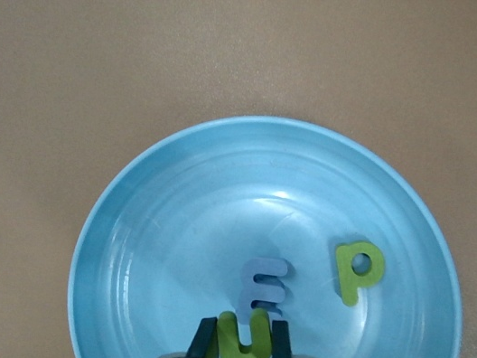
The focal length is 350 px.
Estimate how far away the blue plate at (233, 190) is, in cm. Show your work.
Physical span ≈ 18.8 cm
Opposite edges: (80, 234), (457, 276)
Span in the image = sqrt((457 - 80)^2 + (276 - 234)^2) = 379 px
Distance from the camera = focal length * physical span / span in the image = 350 * 18.8 / 379 = 17.4 cm
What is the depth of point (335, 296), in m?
0.19
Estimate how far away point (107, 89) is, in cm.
20.5
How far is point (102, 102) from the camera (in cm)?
20.5
